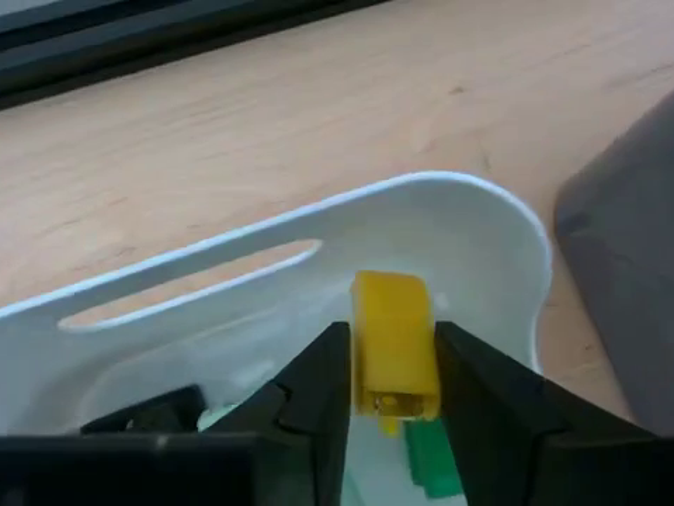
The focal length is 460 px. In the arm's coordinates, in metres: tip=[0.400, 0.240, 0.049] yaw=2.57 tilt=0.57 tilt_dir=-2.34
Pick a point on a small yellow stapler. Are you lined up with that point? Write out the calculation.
Small yellow stapler: at (393, 345)
Spot straight below the gripper: (390, 337)
Offset right in the picture ~ -0.001 m
Offset up in the picture ~ -0.002 m
Picture right, in the arm's axes = (cos(yaw), sin(yaw)) = (cos(2.57), sin(2.57)) = (-0.841, 0.541)
Picture up, in the arm's axes = (-sin(yaw), cos(yaw)) = (-0.541, -0.841)
Move = offset right * picture right + offset up * picture up = -0.001 * (-0.841, 0.541) + (-0.002) * (-0.541, -0.841) = (0.002, 0.001) m
Target = tip + move = (0.400, 0.240) + (0.002, 0.001) = (0.402, 0.241) m
Distance to move = sqrt(0.002**2 + 0.001**2) = 0.002 m
Lined up (within 0.02 m)? 0.002 < 0.02, so yes
